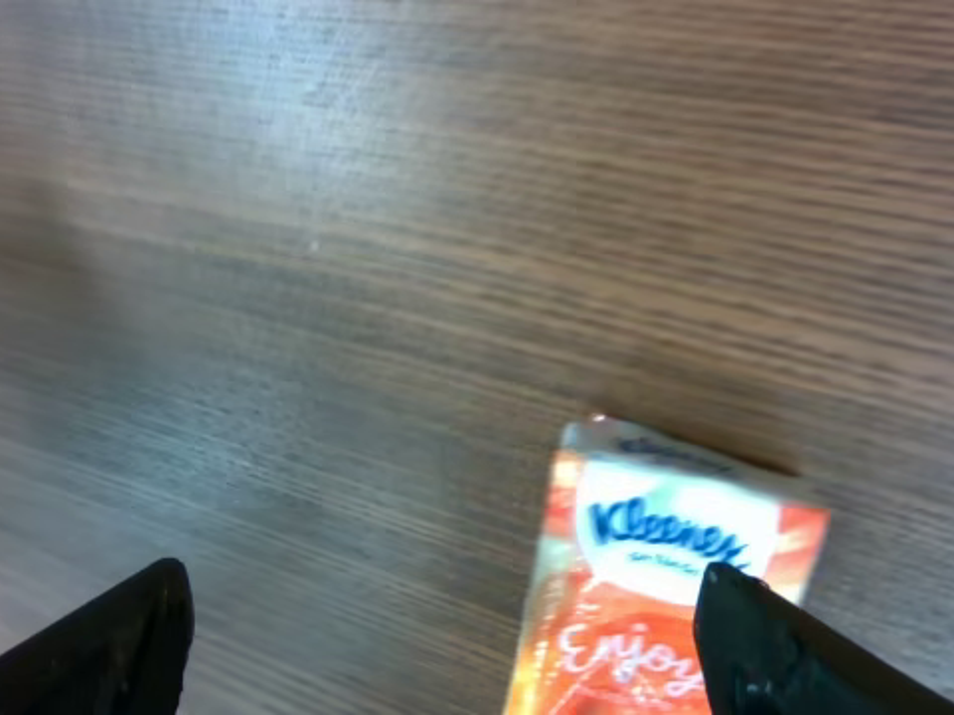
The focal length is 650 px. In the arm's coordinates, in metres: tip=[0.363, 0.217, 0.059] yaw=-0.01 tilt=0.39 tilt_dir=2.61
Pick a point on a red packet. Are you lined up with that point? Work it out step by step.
Red packet: at (658, 507)
Spot straight below the gripper: (534, 441)
Gap right in the picture ≈ 0.029 m
Gap up in the picture ≈ -0.001 m
Picture right, in the arm's axes = (cos(yaw), sin(yaw)) = (cos(-0.01), sin(-0.01)) = (1.000, -0.010)
Picture up, in the arm's axes = (-sin(yaw), cos(yaw)) = (0.010, 1.000)
Move = gap right · picture right + gap up · picture up = 0.029 · (1.000, -0.010) + (-0.001) · (0.010, 1.000) = (0.029, -0.001) m
Target = tip + move = (0.363, 0.217) + (0.029, -0.001) = (0.392, 0.216) m
Length of the move = √(0.029² + (-0.001)²) = 0.029 m
Lined up (within 0.02 m)? 0.029 ≥ 0.02, so no
